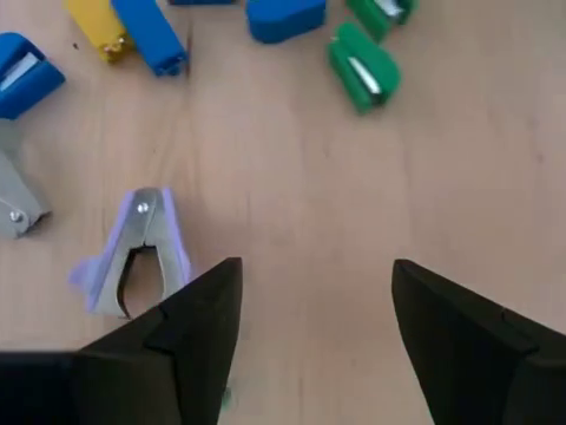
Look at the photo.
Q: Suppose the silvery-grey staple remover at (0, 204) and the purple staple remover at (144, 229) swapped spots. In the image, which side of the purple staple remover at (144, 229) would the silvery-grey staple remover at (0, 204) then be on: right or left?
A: right
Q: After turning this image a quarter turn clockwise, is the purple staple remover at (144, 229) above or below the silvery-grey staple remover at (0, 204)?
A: below
